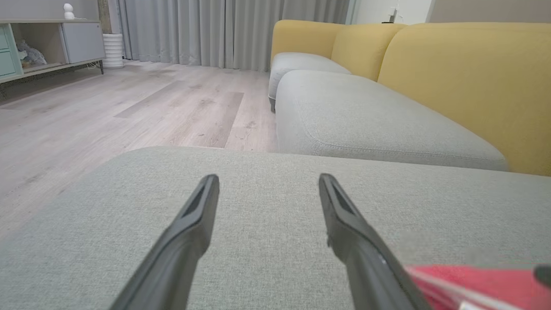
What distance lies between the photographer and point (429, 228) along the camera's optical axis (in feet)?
0.90

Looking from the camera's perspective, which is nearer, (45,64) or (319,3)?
(45,64)

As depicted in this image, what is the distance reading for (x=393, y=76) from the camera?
4.618ft

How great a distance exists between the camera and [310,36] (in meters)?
2.72

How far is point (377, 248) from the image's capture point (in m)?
0.07

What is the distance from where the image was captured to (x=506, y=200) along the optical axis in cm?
34.8

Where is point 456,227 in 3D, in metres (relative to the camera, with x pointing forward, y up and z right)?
(0.281, -0.081, 0.205)

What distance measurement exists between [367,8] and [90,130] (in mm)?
2773

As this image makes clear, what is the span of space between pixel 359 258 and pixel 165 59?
3991 millimetres

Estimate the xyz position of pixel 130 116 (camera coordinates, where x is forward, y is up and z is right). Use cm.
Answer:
(153.2, 23.8, -90.2)

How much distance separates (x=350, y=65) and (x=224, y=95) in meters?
1.07

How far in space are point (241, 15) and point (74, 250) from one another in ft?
11.96

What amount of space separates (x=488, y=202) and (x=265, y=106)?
5.804 feet

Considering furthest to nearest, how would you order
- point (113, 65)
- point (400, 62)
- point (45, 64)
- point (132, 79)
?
1. point (113, 65)
2. point (132, 79)
3. point (45, 64)
4. point (400, 62)

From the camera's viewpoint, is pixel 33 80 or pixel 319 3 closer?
pixel 33 80

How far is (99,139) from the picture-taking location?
1.23 metres

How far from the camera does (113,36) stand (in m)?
2.64

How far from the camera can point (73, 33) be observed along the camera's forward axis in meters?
2.01

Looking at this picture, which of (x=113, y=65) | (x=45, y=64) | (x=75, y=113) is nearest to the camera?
(x=75, y=113)

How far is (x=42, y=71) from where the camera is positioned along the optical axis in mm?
1727

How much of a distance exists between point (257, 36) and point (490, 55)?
306.7cm

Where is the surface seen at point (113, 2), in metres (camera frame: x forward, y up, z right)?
(3.091, 1.929, -2.045)

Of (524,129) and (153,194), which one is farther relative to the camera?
(524,129)
